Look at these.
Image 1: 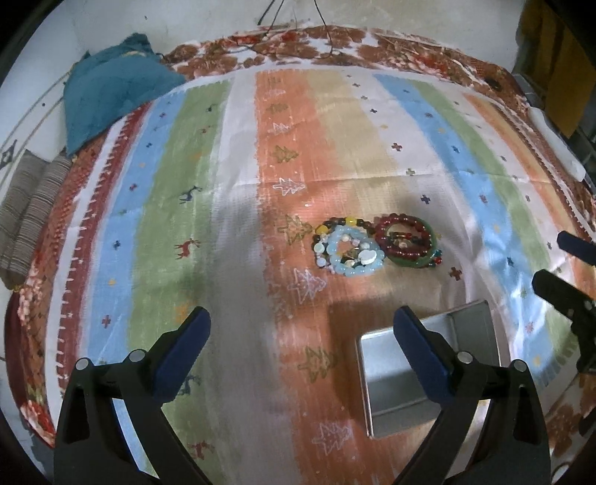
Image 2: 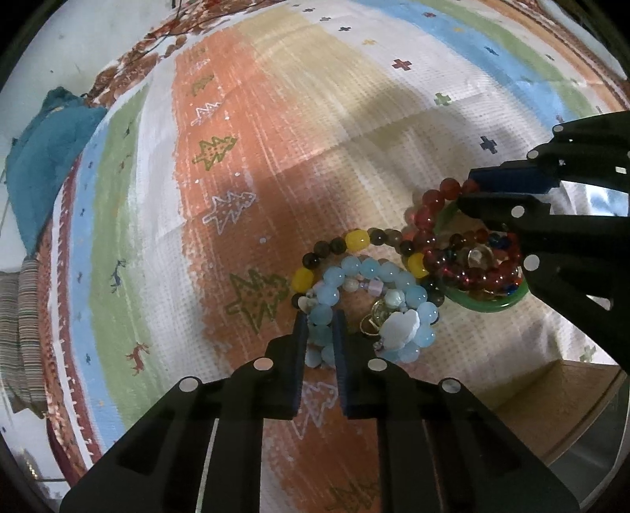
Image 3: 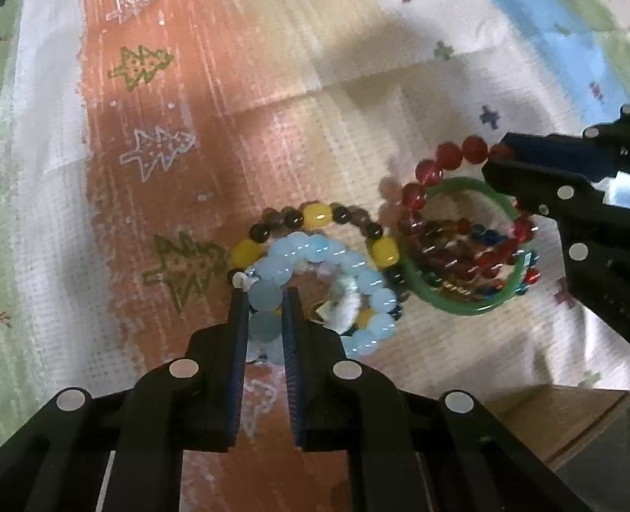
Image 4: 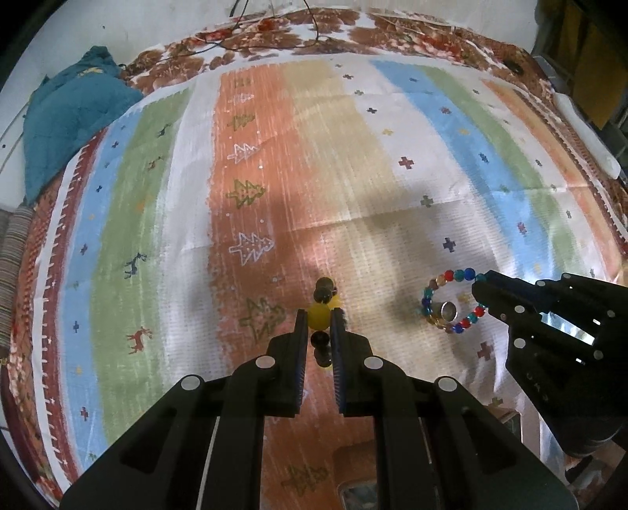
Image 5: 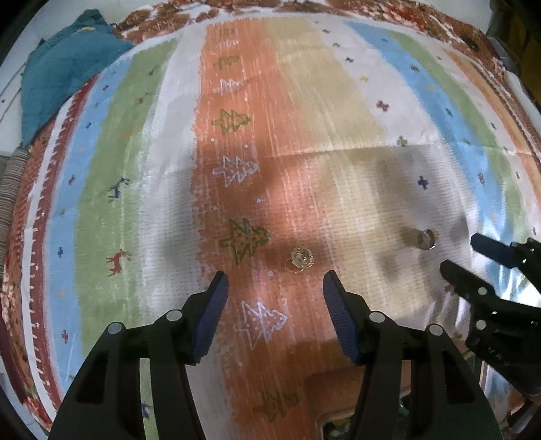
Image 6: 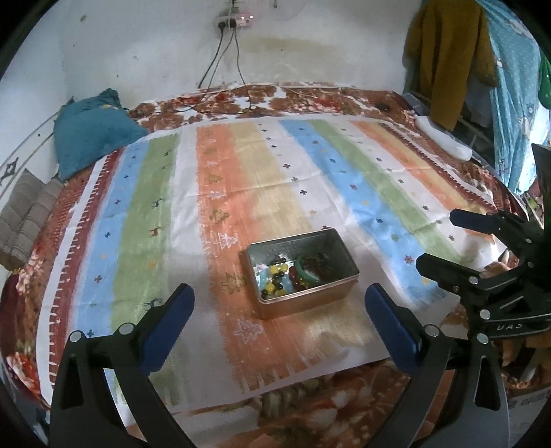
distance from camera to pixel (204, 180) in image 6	48.0 centimeters.
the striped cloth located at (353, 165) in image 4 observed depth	25.8 centimeters.
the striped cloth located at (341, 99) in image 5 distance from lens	22.0 centimeters.
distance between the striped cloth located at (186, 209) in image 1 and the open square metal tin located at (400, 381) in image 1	33.0 centimeters.
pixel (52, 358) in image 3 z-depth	15.0 centimeters.
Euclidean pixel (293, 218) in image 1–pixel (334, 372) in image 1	17.7 centimeters.
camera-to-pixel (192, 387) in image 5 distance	13.0 centimeters.
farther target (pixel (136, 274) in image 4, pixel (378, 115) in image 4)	Pixel (378, 115) in image 4.
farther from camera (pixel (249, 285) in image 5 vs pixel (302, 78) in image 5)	Pixel (302, 78) in image 5.
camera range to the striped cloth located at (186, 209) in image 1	28.0 centimeters.
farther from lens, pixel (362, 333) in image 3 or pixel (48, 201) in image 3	Pixel (48, 201) in image 3.
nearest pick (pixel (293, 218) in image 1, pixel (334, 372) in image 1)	Pixel (334, 372) in image 1.
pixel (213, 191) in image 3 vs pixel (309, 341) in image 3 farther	Pixel (213, 191) in image 3.
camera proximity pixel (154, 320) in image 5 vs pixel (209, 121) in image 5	Pixel (154, 320) in image 5.
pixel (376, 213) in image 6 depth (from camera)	44.7 centimeters.
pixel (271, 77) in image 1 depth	44.1 centimeters.
